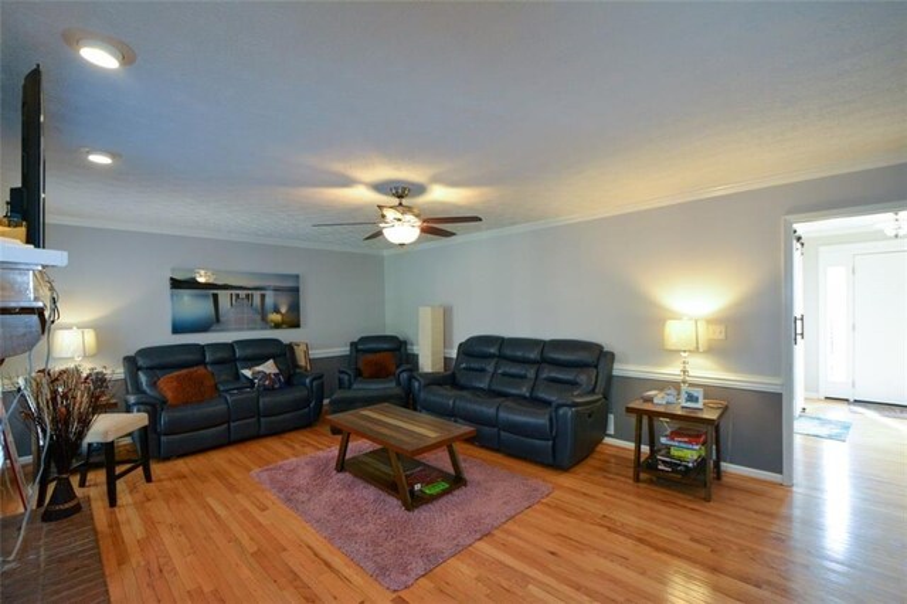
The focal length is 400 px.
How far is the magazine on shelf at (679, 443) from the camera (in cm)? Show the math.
Edge pixels: (660, 442), (704, 442)
Real size ≈ 34.3 cm
Size in the image = 704 − 660 = 44 px
Distance = focal length × real size / size in the image = 400 × 34.3 / 44 = 311.8 cm
